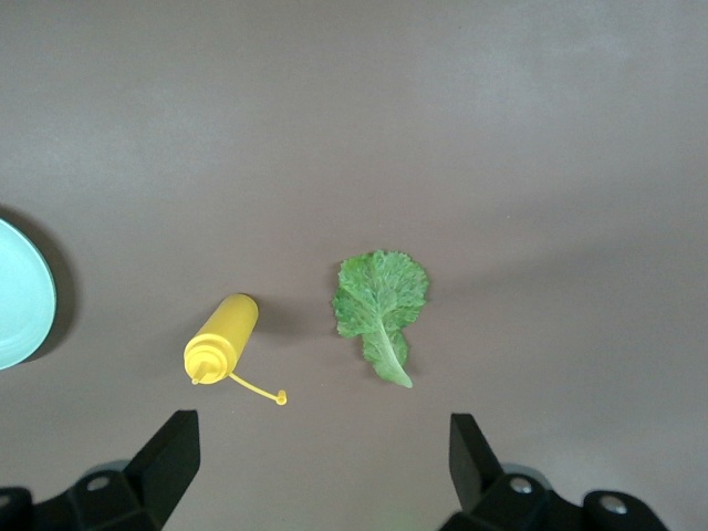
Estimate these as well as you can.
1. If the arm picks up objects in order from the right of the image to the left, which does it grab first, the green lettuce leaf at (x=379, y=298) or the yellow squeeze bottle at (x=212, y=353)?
the green lettuce leaf
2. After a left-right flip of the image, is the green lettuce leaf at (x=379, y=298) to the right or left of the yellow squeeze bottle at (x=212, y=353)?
left
